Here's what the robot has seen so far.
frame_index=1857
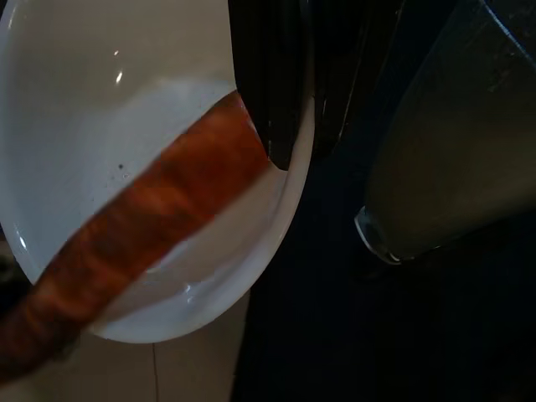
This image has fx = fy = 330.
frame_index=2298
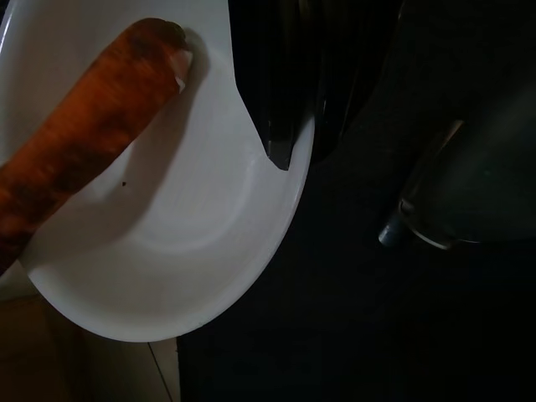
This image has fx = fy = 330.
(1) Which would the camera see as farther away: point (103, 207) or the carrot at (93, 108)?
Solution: point (103, 207)
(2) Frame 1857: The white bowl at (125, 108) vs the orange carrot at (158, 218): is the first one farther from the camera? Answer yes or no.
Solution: yes
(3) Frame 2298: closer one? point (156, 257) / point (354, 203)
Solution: point (156, 257)
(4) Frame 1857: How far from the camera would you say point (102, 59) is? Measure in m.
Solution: 0.155
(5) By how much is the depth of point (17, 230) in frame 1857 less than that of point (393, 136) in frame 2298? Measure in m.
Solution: 0.428
